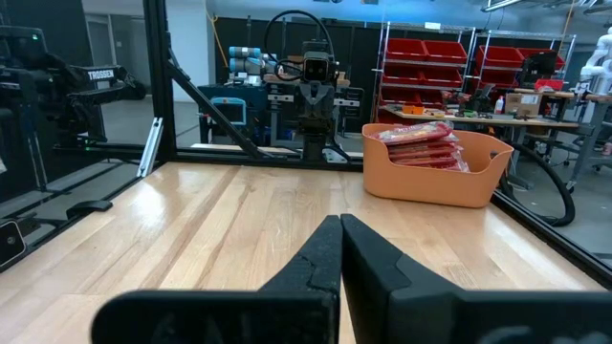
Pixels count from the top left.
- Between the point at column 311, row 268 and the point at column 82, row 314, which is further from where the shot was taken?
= point at column 82, row 314
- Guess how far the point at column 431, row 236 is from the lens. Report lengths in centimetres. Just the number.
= 47.5
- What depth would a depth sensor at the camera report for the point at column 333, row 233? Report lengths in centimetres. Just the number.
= 8.7
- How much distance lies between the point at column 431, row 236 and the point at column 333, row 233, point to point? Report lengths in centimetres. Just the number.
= 43.7
